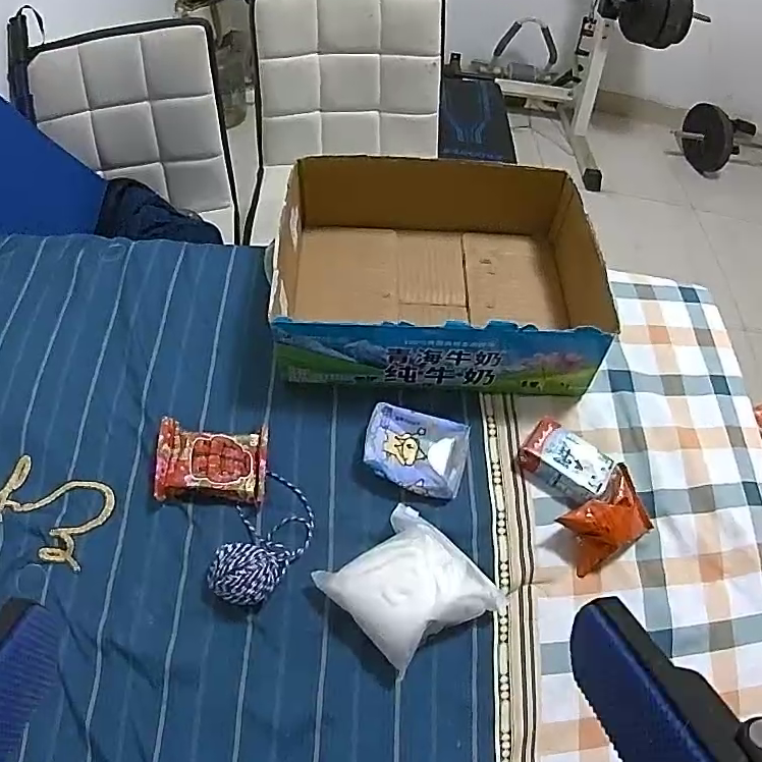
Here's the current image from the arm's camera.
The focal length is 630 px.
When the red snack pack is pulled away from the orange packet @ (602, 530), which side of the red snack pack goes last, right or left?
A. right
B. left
A.

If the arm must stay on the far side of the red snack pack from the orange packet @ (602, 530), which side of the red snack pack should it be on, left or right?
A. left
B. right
A.

